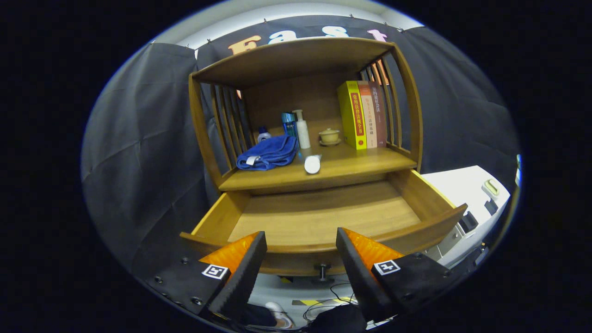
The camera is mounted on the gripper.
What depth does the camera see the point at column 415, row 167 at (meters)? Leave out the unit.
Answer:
0.316
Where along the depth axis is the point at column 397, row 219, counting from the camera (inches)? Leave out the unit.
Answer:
12.2
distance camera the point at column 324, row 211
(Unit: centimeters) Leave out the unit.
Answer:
41.6
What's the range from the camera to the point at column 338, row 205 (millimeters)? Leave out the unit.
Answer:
428
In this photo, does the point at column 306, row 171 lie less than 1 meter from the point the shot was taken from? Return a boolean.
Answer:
true
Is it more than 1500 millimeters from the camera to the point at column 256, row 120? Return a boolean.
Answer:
false
